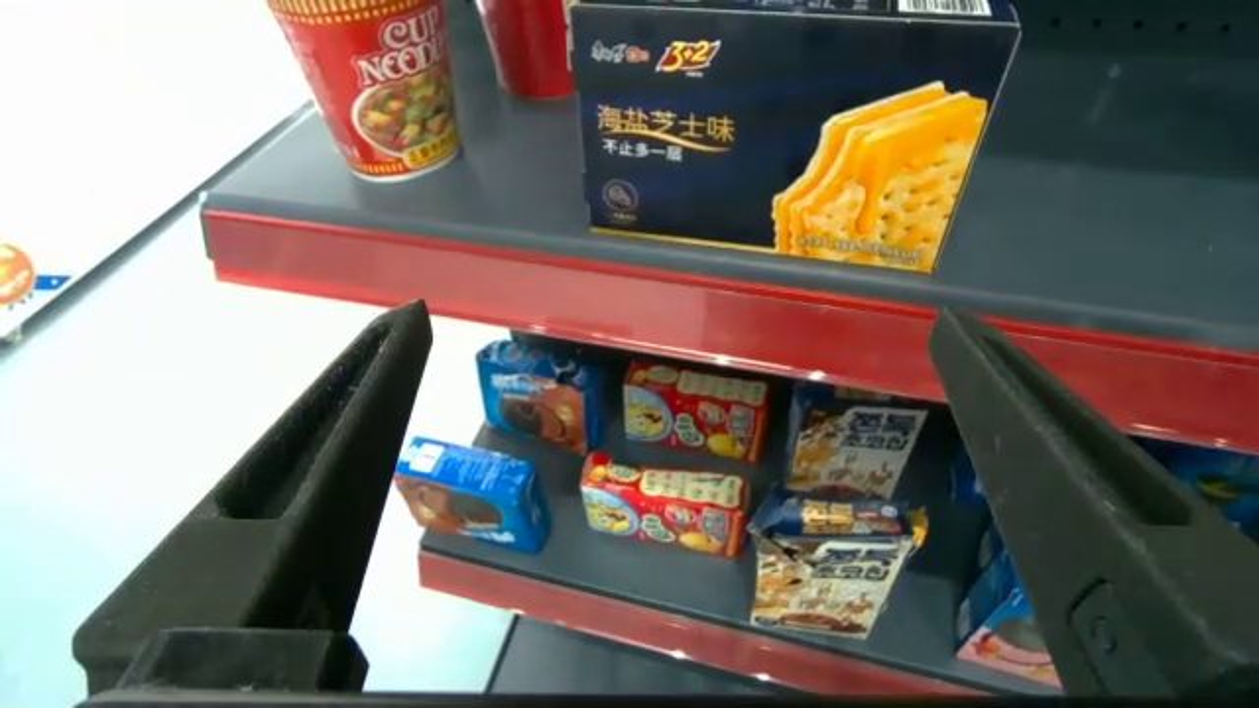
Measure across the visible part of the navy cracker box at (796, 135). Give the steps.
True size: about 15.4 cm
Edges: (583, 135), (980, 135)
Size in pixels = 980 - 583 = 397 px
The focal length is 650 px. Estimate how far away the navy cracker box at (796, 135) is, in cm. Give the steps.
Distance from the camera = focal length * true size / size in pixels = 650 * 15.4 / 397 = 25.2 cm
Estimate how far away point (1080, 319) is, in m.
0.248
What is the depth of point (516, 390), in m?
0.653
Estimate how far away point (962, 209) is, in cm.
28.9
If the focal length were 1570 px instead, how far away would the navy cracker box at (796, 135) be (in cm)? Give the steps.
Distance from the camera = focal length * true size / size in pixels = 1570 * 15.4 / 397 = 60.9 cm
